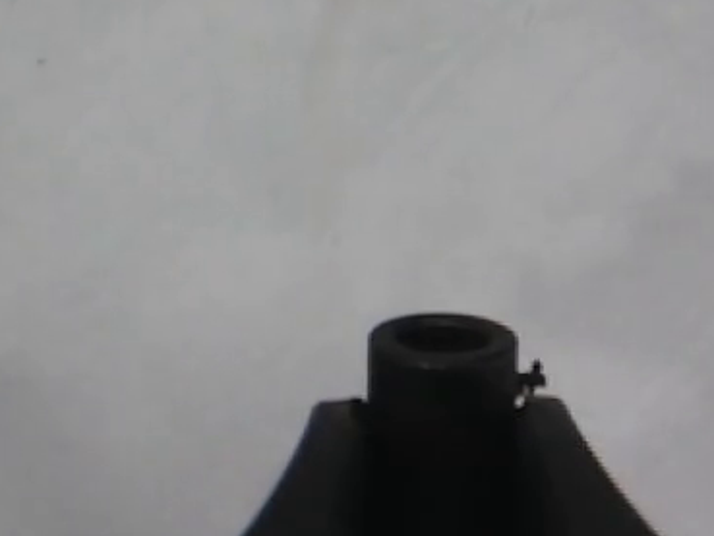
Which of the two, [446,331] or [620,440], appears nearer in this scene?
[446,331]

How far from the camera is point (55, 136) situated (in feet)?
0.941

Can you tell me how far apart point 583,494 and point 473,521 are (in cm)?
1.9

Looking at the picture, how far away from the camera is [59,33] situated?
281 millimetres

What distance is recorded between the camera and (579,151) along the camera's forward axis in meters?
0.292

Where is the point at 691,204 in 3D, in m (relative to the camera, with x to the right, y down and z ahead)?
(0.107, -0.020, 0.296)

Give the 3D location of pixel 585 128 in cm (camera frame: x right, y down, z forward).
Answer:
(7.1, -4.3, 29.1)

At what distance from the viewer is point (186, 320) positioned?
0.299 m

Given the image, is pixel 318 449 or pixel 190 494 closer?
pixel 318 449

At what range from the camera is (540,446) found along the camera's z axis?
0.103m

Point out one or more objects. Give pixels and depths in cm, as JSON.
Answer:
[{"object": "black sleeve", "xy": [442, 475], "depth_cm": 10.7}]

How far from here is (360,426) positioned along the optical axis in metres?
0.109

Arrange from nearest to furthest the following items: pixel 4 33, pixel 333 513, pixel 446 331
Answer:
pixel 333 513 → pixel 446 331 → pixel 4 33

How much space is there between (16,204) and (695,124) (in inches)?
8.20

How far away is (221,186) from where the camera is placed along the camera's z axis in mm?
291

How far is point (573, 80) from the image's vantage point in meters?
0.288

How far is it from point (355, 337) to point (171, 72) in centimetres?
9.8

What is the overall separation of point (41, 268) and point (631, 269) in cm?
18.1
